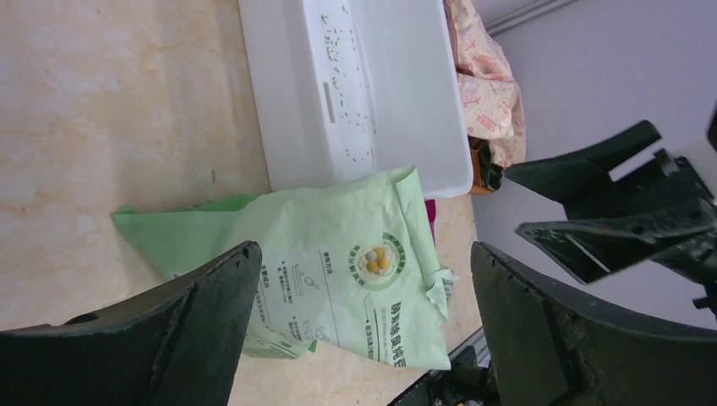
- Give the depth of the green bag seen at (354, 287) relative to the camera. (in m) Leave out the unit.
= 0.294
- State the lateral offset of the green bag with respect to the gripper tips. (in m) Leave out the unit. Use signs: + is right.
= -0.008
